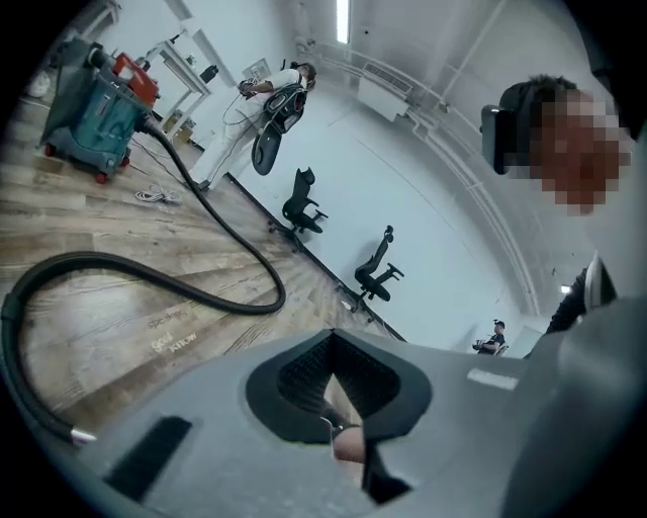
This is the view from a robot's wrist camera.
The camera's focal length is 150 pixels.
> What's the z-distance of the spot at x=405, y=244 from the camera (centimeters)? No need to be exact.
It's 239 centimeters away.
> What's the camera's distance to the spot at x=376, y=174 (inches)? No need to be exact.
The camera is 94 inches from the spot at x=376, y=174.
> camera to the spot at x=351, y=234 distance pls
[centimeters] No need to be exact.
I'd estimate 245 centimeters.
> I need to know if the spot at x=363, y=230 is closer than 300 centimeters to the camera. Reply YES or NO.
YES.
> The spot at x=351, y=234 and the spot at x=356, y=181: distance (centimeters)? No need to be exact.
Estimated: 91 centimeters.
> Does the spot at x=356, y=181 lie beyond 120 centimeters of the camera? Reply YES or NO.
YES.
